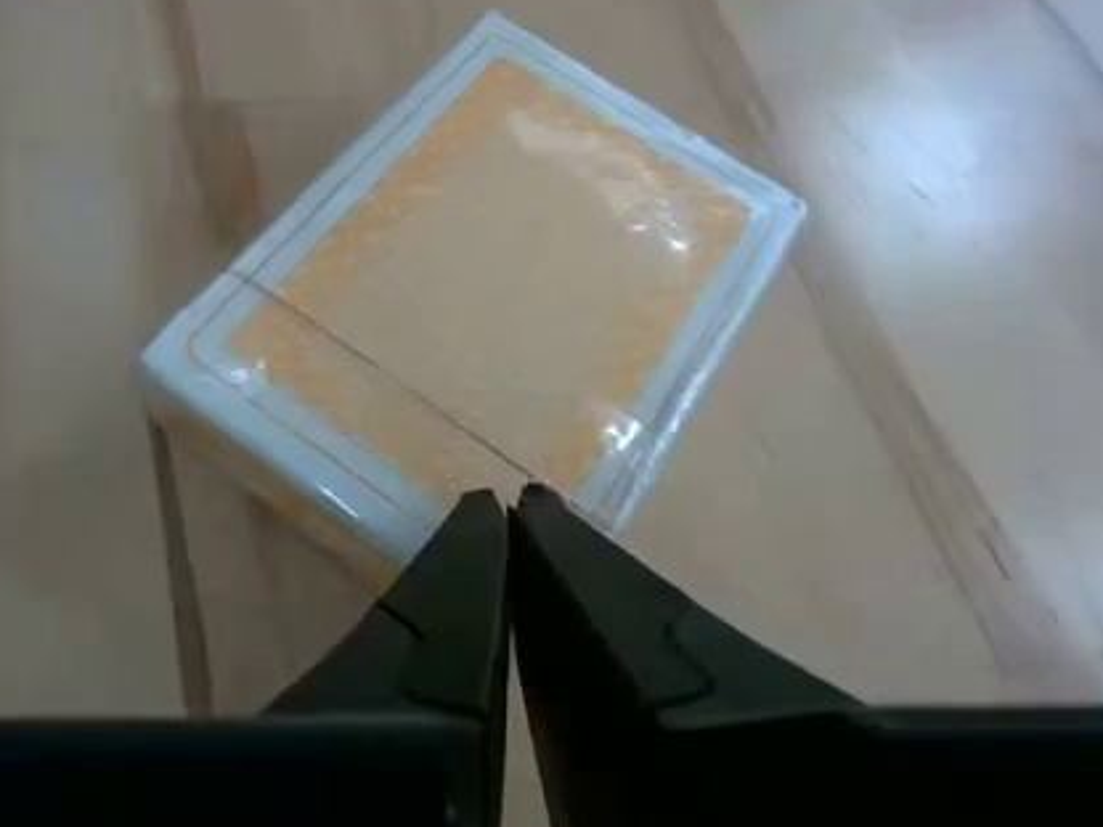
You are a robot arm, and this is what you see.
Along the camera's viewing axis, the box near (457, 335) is 0.13 m out.
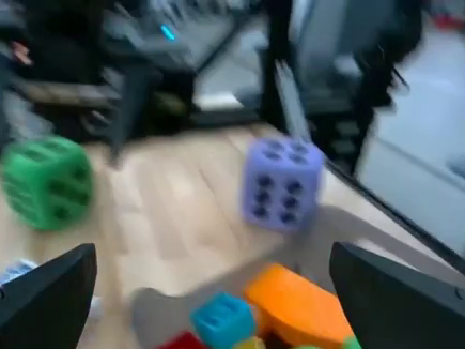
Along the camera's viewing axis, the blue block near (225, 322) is 0.23 m out.
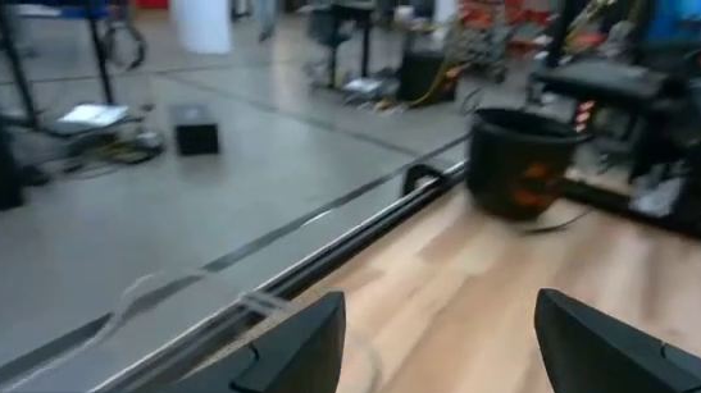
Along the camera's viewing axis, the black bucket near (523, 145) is 0.56 m out.
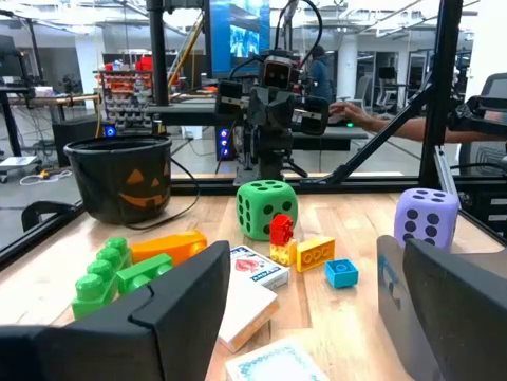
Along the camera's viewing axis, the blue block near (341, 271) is 0.42 m out.
